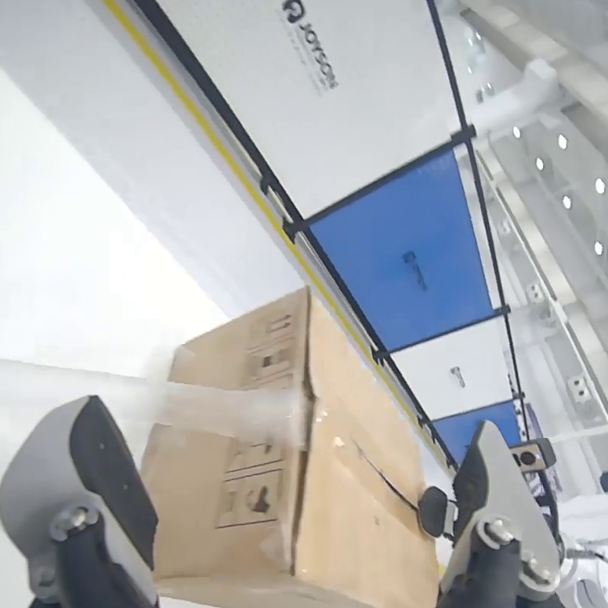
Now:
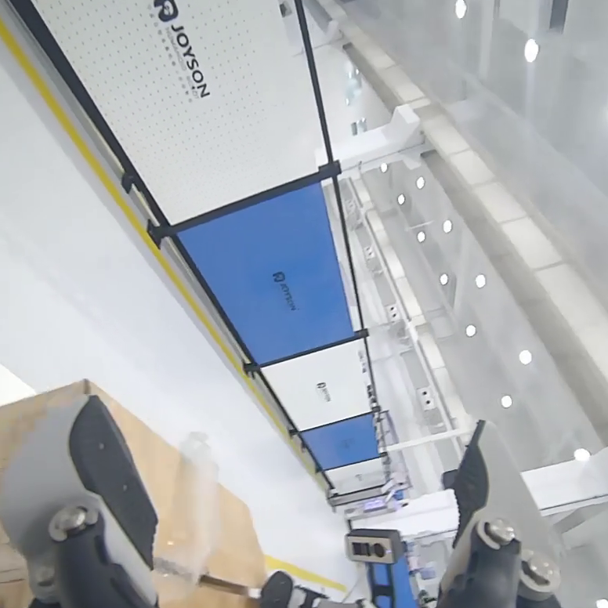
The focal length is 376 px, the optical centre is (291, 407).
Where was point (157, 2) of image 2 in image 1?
[285, 6]
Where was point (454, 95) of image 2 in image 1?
[595, 38]
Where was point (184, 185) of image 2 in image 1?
[316, 178]
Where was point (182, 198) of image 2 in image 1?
[314, 192]
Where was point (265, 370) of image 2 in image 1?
[395, 356]
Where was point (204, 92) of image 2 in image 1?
[332, 83]
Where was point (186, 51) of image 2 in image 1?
[315, 46]
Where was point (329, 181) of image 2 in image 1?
[463, 148]
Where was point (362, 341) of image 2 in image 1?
[502, 319]
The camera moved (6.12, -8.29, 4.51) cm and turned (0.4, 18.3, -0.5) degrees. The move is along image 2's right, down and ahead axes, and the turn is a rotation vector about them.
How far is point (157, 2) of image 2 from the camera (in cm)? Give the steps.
Same point in image 1: (285, 6)
Lens distortion: too large to triangulate
Depth ≈ 140.5 cm
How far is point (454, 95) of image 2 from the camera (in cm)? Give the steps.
Same point in image 1: (595, 38)
Lens distortion: too large to triangulate
Depth ≈ 547.6 cm
